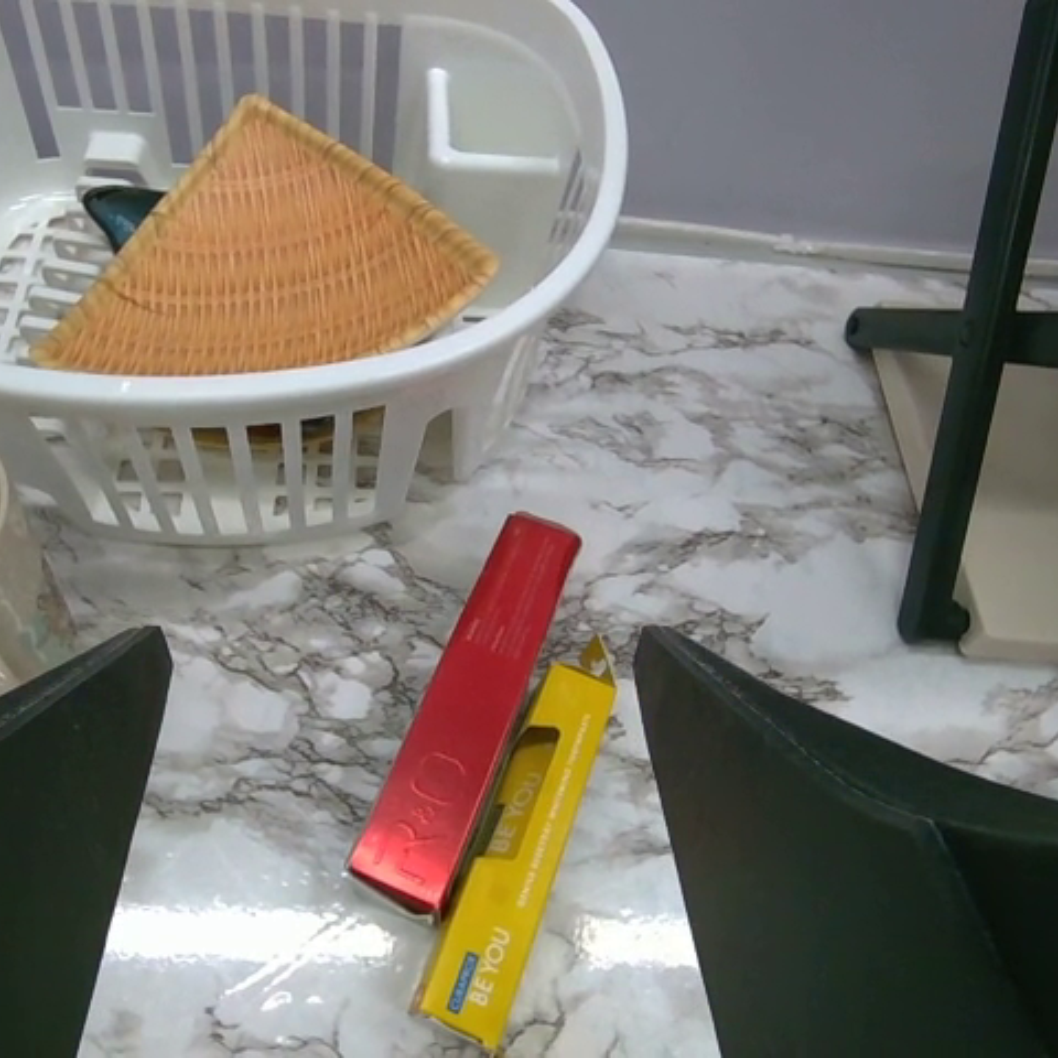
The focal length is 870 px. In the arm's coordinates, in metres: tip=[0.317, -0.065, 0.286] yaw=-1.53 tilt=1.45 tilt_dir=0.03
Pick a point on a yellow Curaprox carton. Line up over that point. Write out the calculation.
Yellow Curaprox carton: at (470, 986)
Going straight down, the gripper lands at: (361, 917)
Error right in the image ≈ 0.043 m
Error up in the image ≈ -0.031 m
Image right, in the arm's axes = (cos(yaw), sin(yaw)) = (cos(-1.53), sin(-1.53)) = (0.041, -0.999)
Image up, in the arm's axes = (-sin(yaw), cos(yaw)) = (0.999, 0.041)
Move = error right × image right + error up × image up = 0.043 × (0.041, -0.999) + (-0.031) × (0.999, 0.041) = (-0.029, -0.044) m
Target = tip + move = (0.317, -0.065) + (-0.029, -0.044) = (0.288, -0.109) m
Length of the move = √((-0.029)² + (-0.044)²) = 0.053 m
Already lined up (within 0.02 m)? 0.053 ≥ 0.02, so no
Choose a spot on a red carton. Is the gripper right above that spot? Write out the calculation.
Red carton: at (415, 843)
Going straight down, the gripper lands at: (361, 917)
Error right in the image ≈ 0.020 m
Error up in the image ≈ 0.020 m
Image right, in the arm's axes = (cos(yaw), sin(yaw)) = (cos(-1.53), sin(-1.53)) = (0.041, -0.999)
Image up, in the arm's axes = (-sin(yaw), cos(yaw)) = (0.999, 0.041)
Move = error right × image right + error up × image up = 0.020 × (0.041, -0.999) + 0.020 × (0.999, 0.041) = (0.021, -0.019) m
Target = tip + move = (0.317, -0.065) + (0.021, -0.019) = (0.338, -0.084) m
Length of the move = √(0.021² + (-0.019)²) = 0.028 m
Lined up (within 0.02 m)? 0.028 ≥ 0.02, so no
